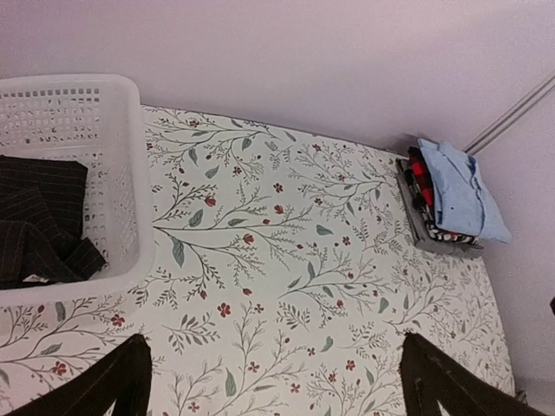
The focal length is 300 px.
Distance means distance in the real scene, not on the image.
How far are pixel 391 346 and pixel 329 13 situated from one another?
51.9cm

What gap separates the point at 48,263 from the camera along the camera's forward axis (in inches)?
7.98

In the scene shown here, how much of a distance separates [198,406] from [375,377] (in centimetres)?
25.8

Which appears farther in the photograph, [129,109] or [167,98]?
[167,98]

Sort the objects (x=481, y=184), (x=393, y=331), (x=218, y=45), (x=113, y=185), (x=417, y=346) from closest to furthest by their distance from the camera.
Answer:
(x=417, y=346) < (x=113, y=185) < (x=218, y=45) < (x=393, y=331) < (x=481, y=184)

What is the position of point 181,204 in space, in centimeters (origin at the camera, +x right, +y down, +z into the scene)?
(-12.5, 0.1, 38.4)

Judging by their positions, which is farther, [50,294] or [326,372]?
[326,372]

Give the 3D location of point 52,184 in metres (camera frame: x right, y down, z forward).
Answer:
(-0.273, -0.025, 0.292)

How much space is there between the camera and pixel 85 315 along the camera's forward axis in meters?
0.263

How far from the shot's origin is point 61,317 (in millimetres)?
249

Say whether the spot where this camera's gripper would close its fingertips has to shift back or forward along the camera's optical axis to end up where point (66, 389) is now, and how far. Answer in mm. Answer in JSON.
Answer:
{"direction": "back", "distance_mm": 41}

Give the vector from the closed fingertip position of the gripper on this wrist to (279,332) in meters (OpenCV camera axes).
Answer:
(0.006, 0.112, 0.260)

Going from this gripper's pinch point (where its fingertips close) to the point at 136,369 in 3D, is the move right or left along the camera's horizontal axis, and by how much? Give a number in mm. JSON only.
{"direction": "left", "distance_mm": 46}

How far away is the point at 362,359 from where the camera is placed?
0.379 meters

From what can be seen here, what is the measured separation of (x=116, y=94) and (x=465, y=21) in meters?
0.567

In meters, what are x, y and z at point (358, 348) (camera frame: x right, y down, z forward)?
(0.122, 0.212, 0.386)

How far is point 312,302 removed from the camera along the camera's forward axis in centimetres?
39.5

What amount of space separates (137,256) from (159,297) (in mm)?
100

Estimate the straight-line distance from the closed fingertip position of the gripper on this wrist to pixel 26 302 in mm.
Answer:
208

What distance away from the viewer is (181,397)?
10.44 inches

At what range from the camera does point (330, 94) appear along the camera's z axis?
515 mm

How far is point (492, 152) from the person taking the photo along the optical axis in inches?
27.75

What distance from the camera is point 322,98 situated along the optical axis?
52.1cm

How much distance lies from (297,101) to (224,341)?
1.363 feet

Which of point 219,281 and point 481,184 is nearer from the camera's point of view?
point 219,281

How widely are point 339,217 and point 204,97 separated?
0.309m

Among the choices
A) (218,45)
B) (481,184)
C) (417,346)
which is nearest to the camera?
(417,346)
